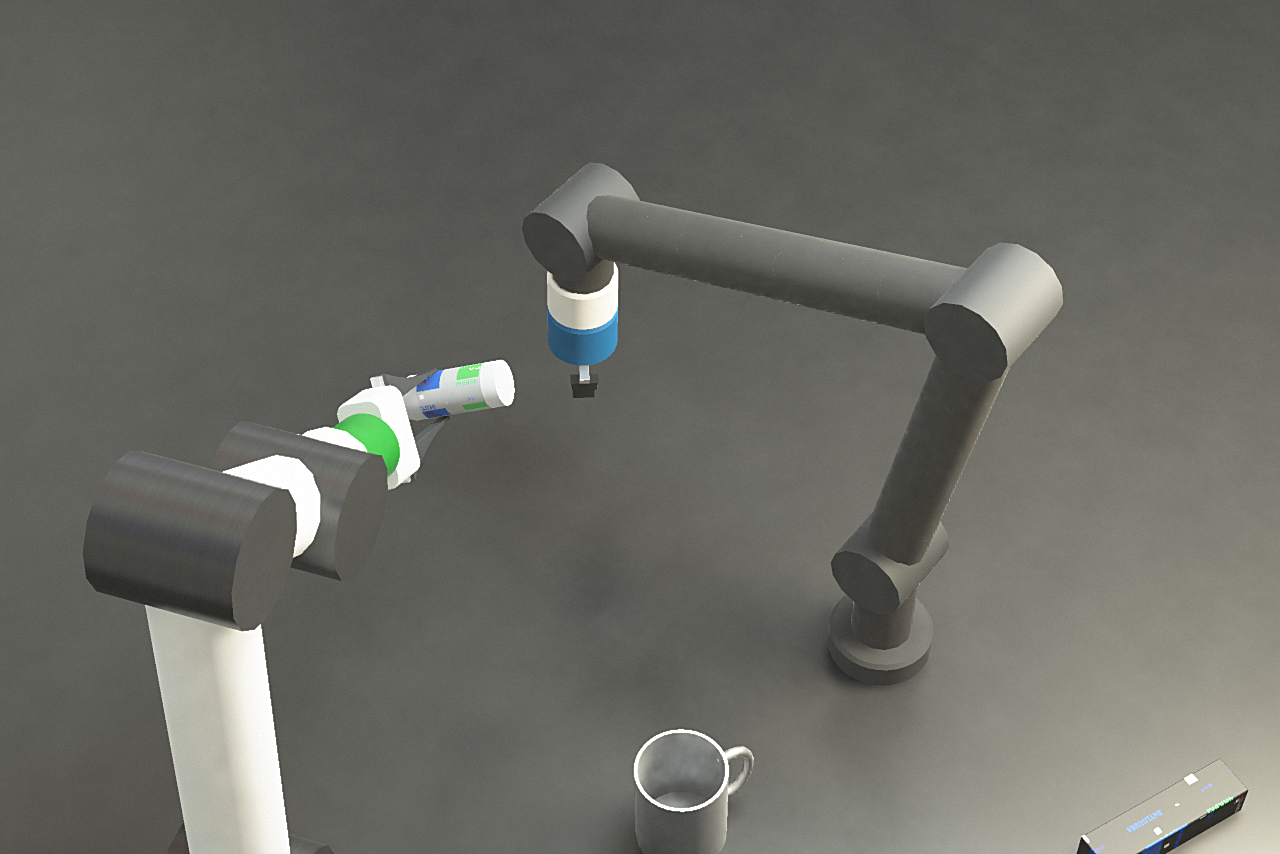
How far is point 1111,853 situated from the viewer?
2051 mm

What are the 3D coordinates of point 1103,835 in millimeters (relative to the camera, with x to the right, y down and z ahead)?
(439, 387, 2063)

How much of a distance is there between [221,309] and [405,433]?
701mm

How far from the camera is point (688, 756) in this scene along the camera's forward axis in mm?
2090

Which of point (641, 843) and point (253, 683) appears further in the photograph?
point (641, 843)

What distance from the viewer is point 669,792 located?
2139mm

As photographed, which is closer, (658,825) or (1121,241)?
(658,825)

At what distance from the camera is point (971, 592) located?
7.537 feet

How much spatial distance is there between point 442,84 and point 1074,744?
4.016ft

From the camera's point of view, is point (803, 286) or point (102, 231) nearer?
point (803, 286)

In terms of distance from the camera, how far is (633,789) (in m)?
2.147

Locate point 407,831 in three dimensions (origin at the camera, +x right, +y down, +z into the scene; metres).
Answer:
(-0.226, 0.393, 2.120)

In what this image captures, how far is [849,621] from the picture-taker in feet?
7.324

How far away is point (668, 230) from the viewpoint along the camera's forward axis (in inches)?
79.19

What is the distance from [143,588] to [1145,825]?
1.011m

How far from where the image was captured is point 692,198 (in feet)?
8.834

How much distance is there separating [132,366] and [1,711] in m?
0.476

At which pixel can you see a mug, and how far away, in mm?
(684, 784), 2130 mm
